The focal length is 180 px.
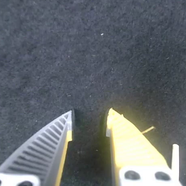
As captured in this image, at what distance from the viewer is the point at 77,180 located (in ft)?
0.476

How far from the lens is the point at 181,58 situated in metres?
0.137

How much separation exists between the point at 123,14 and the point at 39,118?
95 mm

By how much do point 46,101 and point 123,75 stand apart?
0.060m

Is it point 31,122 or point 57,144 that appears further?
point 31,122

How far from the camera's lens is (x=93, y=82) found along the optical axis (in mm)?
134

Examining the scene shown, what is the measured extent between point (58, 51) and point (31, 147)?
0.231 ft

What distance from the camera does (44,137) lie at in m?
0.090

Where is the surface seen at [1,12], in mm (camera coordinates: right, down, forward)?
(-60, -52, 119)

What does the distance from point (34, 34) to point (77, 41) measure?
29 millimetres

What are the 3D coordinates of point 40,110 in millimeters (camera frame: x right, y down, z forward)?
(-39, 13, 134)

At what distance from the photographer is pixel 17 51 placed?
12.5 cm

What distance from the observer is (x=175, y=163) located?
0.146m

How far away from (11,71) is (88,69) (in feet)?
0.175

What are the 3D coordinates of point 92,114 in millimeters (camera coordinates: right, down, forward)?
(0, 16, 138)

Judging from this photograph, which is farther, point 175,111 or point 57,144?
point 175,111

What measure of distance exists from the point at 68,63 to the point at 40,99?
0.033 metres

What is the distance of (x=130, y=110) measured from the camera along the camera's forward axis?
0.140m

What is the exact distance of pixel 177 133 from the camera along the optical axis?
0.147 metres

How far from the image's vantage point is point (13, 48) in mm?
124

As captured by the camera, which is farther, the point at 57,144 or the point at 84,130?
the point at 84,130
